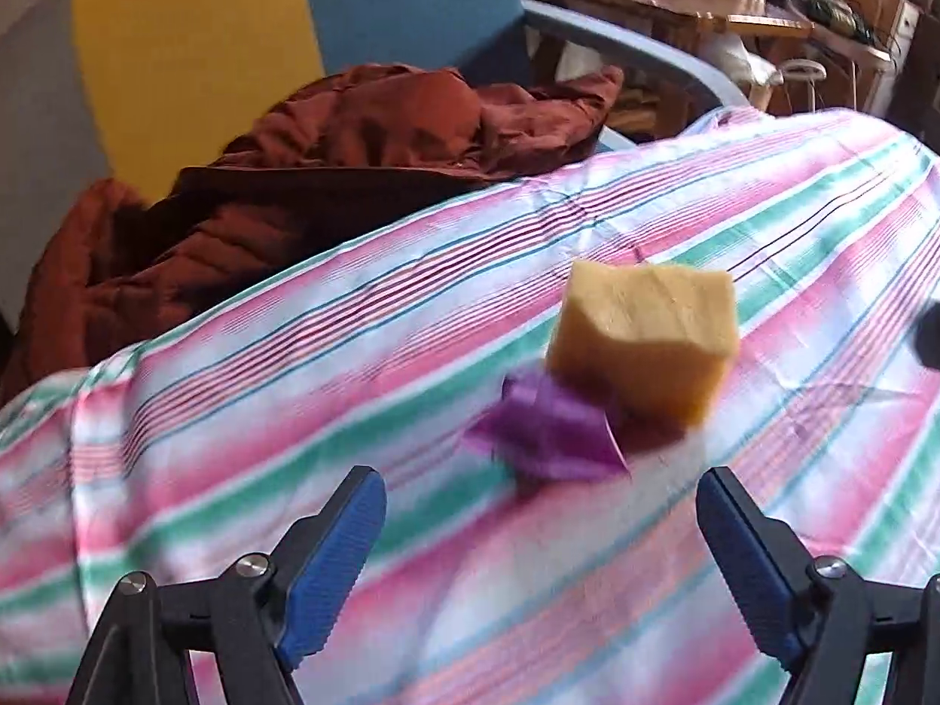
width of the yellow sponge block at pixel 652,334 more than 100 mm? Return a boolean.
false
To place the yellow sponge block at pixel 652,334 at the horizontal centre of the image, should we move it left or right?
left
